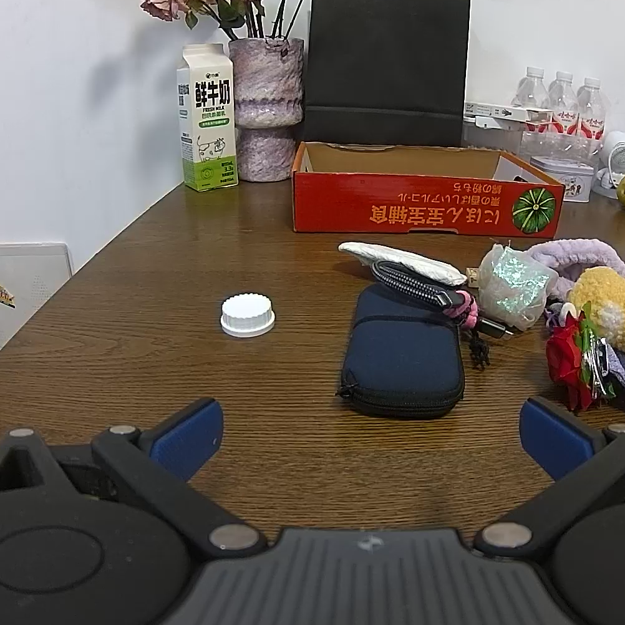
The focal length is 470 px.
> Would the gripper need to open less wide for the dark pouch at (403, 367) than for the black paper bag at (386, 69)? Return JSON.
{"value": "yes"}
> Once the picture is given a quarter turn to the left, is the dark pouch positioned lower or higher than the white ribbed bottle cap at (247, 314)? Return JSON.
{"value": "higher"}
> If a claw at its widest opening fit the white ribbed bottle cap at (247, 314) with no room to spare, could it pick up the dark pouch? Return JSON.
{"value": "no"}
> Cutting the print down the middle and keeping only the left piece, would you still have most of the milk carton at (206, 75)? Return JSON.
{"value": "yes"}
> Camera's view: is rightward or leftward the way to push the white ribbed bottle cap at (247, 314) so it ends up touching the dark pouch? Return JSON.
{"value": "rightward"}
